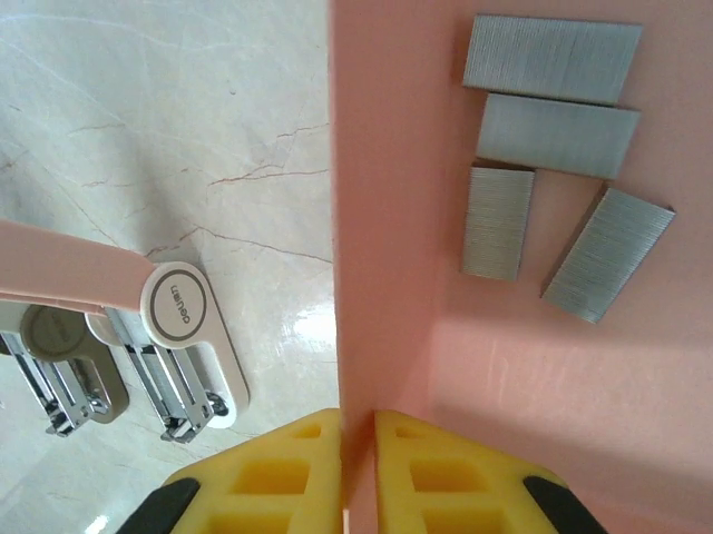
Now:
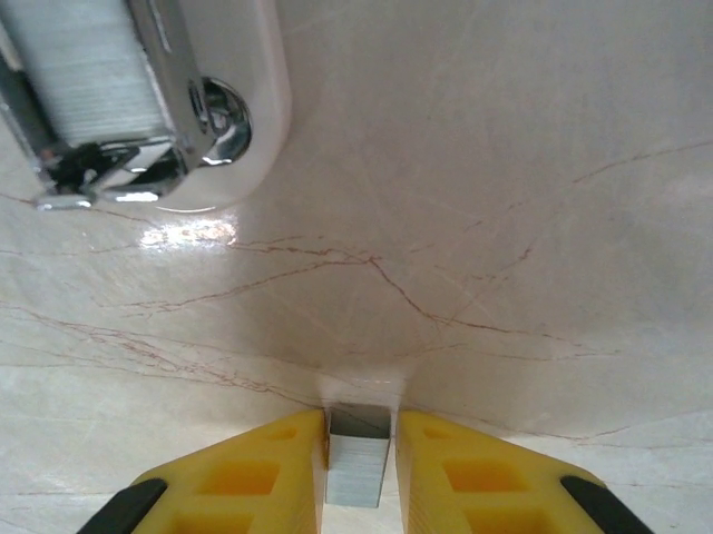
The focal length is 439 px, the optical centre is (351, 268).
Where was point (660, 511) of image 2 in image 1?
out of view
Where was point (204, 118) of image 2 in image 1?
[208, 412]
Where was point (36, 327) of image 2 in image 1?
[172, 447]
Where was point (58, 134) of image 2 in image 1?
[170, 415]
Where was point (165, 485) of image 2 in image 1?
on the gripper
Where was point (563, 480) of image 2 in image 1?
on the gripper
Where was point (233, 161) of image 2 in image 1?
[224, 416]
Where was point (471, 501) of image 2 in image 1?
on the gripper
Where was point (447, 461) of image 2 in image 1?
on the gripper
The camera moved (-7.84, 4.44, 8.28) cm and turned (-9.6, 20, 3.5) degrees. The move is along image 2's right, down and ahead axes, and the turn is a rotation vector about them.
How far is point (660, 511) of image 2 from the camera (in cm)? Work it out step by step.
In image 1: out of view, so can't triangulate
Depth ≈ 10.6 cm
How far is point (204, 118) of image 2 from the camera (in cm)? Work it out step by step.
In image 1: (208, 412)
Lens distortion: small
With the camera's turn undone = (208, 412) rotated by (9.6, -20, -3.5) degrees = (29, 368)
Parallax in y = 368 - 118 = 250 px
Pixels from centre = 368 - 268 = 100 px
Depth = (focal length * move down - pixels from centre * move ahead) / parallax = (439 * 4.44 - 100 * 8.28) / 250 = (1949.16 - 828) / 250 = 1121.16 / 250 = 4.5 cm
